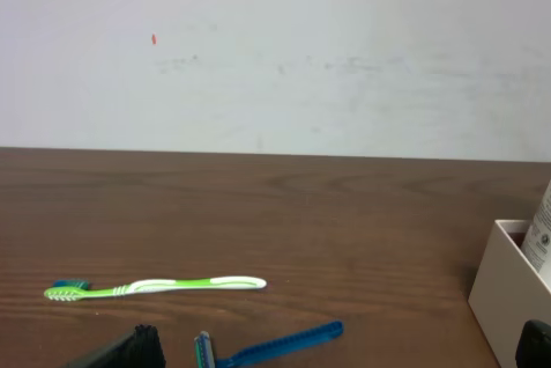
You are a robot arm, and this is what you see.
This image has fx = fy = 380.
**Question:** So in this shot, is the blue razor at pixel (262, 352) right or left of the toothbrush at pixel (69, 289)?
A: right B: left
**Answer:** A: right

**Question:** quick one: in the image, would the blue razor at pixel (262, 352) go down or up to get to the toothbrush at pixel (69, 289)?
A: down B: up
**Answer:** B: up

